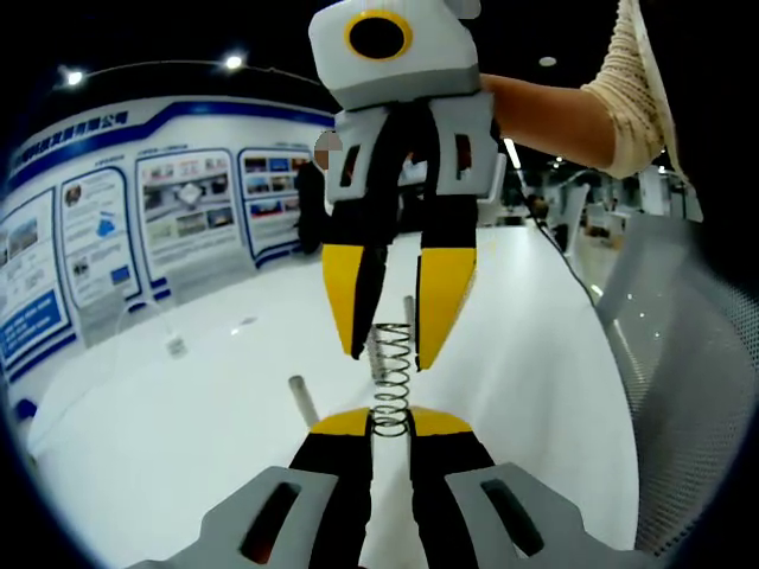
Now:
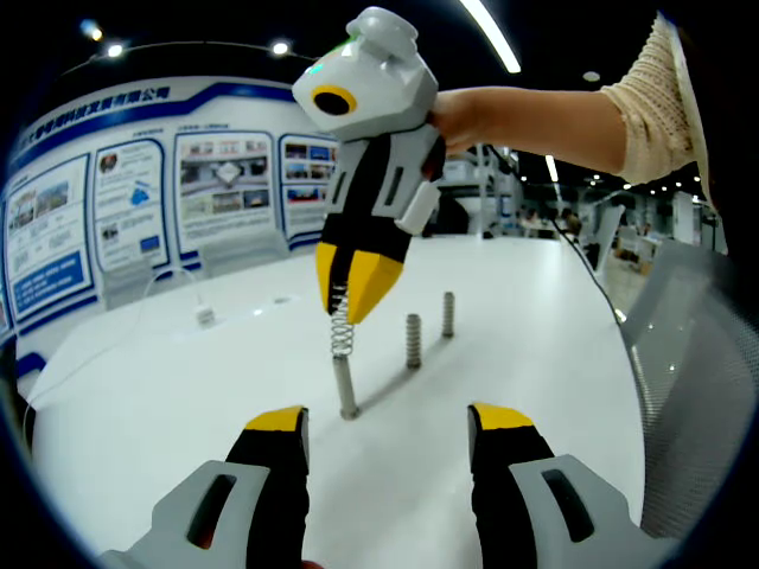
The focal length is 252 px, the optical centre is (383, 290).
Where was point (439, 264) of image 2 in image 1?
[404, 265]
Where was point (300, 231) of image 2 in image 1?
[267, 246]
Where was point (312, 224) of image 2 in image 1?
[278, 238]
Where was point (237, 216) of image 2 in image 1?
[203, 237]
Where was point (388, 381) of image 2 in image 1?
[357, 392]
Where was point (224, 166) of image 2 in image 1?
[186, 187]
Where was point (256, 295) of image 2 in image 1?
[225, 318]
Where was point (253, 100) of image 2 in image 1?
[209, 117]
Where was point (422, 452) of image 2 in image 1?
[394, 467]
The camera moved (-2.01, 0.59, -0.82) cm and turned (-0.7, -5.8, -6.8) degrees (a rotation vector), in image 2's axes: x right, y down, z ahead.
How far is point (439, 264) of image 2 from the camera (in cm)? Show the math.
Match in image 1: (404, 265)
Lens distortion: small
Corrected for the turn = (404, 265) rotated by (0.7, 5.8, 6.8) degrees = (433, 266)
Disparity in x = 433 − 439 = -6 px, too small to triangulate
Depth ≈ 74.3 cm
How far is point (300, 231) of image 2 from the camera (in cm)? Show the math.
Match in image 1: (267, 246)
Lens distortion: too large to triangulate
Depth ≈ 230.7 cm
